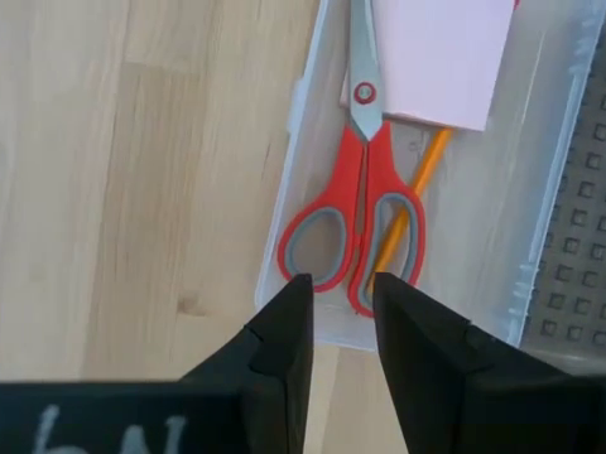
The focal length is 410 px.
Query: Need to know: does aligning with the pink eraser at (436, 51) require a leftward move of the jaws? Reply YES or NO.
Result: NO
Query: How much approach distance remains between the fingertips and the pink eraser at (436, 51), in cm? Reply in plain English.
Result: The gripper's remaining advance to be level with the pink eraser at (436, 51) is 13.6 centimetres.
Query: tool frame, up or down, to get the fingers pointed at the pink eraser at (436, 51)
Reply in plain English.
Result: For pointing at the pink eraser at (436, 51), the required vertical shift in the gripper's own frame is up.
